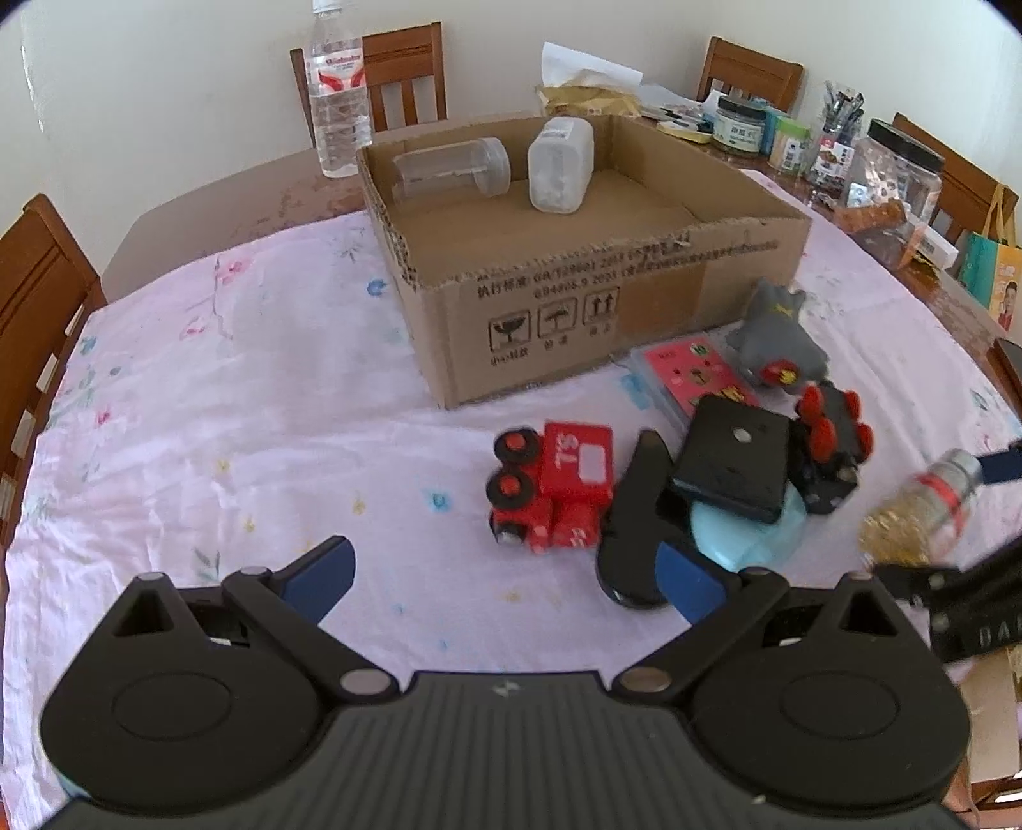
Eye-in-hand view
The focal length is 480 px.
If the hand sits mid-frame, which side of it, left or right, has less room to spare because of the grey animal?
Right
By the rule that equal-sized things look smaller with distance, which of two equal-sized objects at these positions would seem smallest, the white bottle near [335, 62] or the red toy train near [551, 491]?
The white bottle
With x counting up from the image's left edge, would assigning the red toy train's x to the grey animal by mistake give an x that is too small or too large?
Too small
If a flash went off at the camera, which object would its light reach first, the white bottle near [335, 62] or the grey animal?
The grey animal
If a person looks straight into the lens, is the white bottle near [335, 62] on their left side relative to the red toy train?
No
